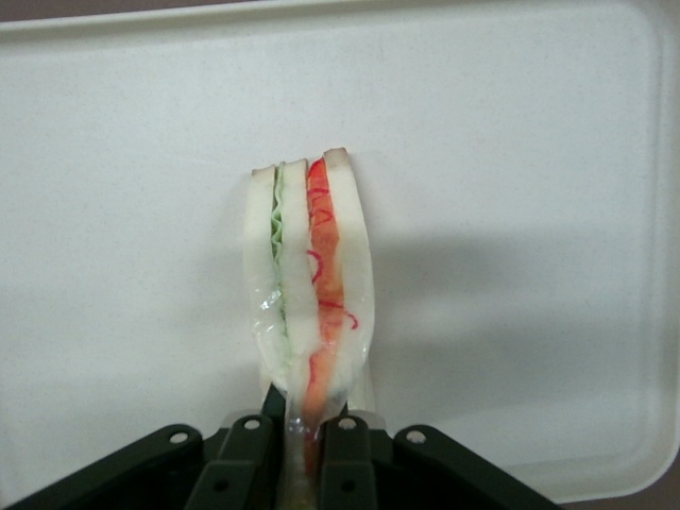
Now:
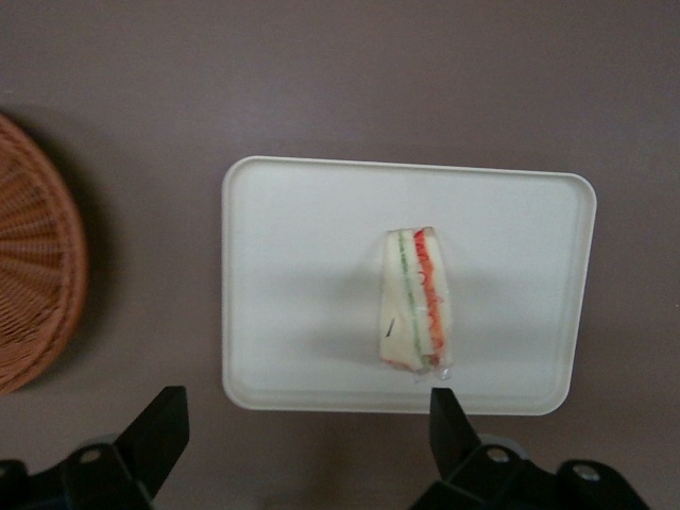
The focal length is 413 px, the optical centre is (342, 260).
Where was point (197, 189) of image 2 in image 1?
out of view
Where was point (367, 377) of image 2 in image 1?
hidden
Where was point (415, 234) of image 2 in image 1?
[310, 168]
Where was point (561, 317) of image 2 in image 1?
[645, 295]
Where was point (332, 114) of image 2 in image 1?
out of view
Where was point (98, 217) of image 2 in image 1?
out of view
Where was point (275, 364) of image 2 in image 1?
hidden
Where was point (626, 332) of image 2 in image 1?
out of view
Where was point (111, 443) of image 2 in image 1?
on the gripper
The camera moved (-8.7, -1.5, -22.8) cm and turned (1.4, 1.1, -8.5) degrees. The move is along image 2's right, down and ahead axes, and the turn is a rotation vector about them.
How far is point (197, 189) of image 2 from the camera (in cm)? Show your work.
In image 1: out of view, so can't triangulate
Estimated depth ≈ 41.3 cm
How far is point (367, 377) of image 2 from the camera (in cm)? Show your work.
In image 1: hidden, so can't triangulate
Estimated depth ≈ 45.0 cm
